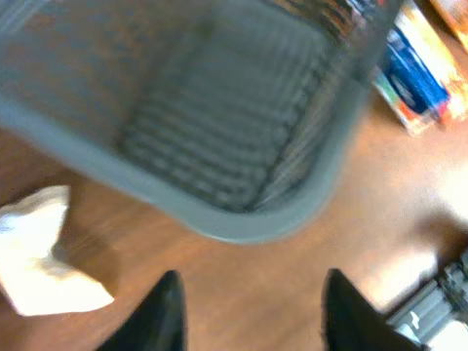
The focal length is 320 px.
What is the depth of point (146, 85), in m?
0.499
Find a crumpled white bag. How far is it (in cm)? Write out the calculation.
Pixel: (25, 254)
Edges: (15, 203), (59, 313)
Apparent size = √((59 − 15)² + (313 − 203)²) = 118 px
Real size ≈ 15.4 cm
Distance from the camera = focal length × real size ÷ apparent size = 320 × 15.4 ÷ 118 = 41.8 cm
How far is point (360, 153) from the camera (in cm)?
53.8
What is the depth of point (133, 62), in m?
0.507
